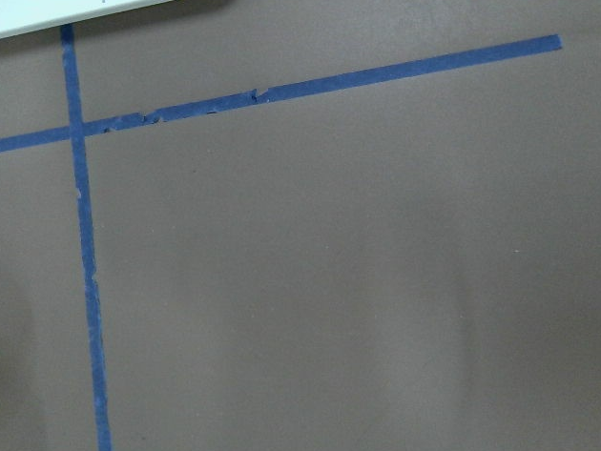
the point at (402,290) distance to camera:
27.8 centimetres
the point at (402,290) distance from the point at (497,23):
18.0 centimetres
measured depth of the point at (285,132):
29.3 centimetres
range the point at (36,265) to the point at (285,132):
19.8 centimetres
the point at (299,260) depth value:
28.7 centimetres
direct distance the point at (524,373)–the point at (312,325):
13.1 centimetres
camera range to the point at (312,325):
28.4 centimetres
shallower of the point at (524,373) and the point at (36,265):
The point at (524,373)
